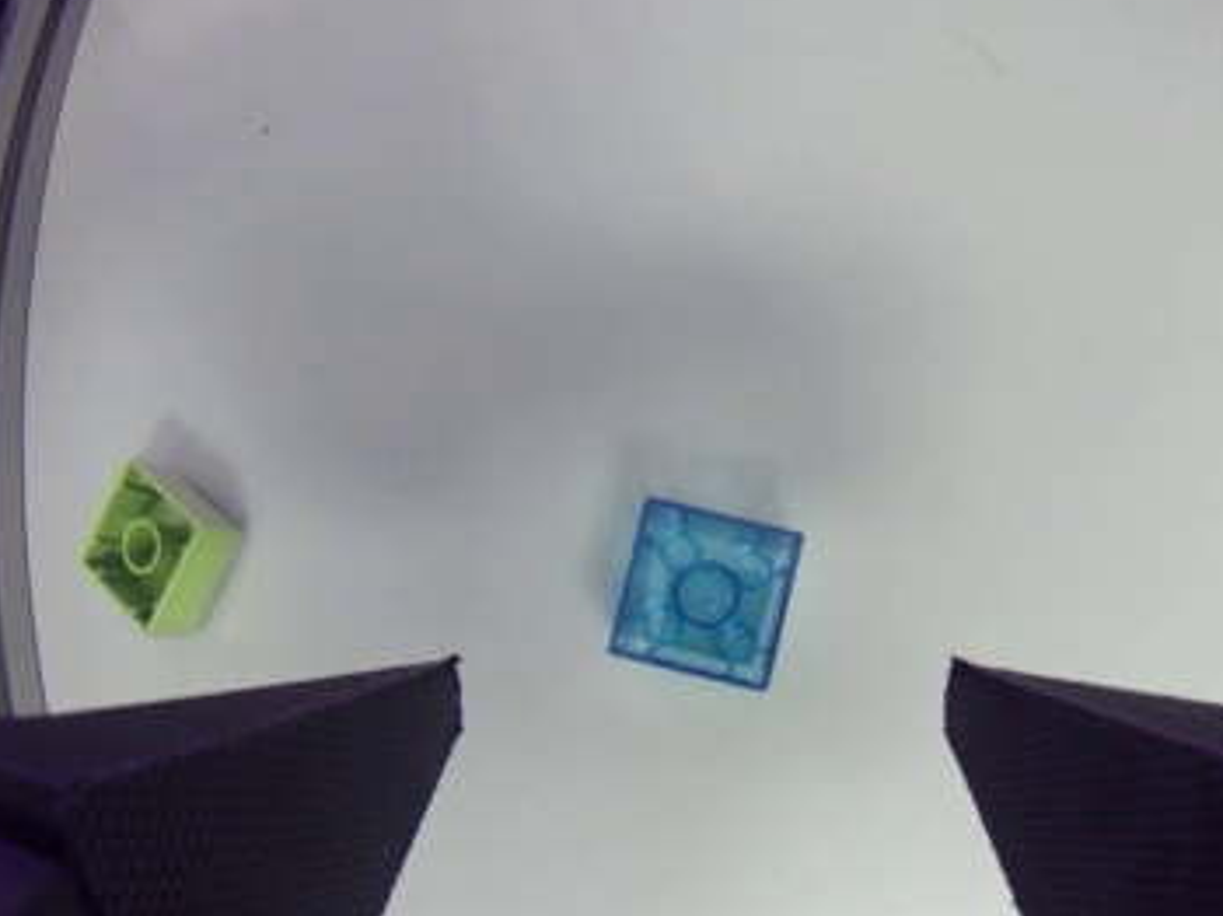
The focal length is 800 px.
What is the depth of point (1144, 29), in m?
0.204
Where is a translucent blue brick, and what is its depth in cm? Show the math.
Location: (718, 564)
Endpoints: (629, 575), (785, 613)
Size in pixels = sqrt((785 - 629)**2 + (613 - 575)**2) = 161 px
True size ~ 3.1 cm
Depth = focal length * true size / size in pixels = 800 * 3.1 / 161 = 15.4 cm
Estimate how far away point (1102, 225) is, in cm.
19.0
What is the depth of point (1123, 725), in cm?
6.3
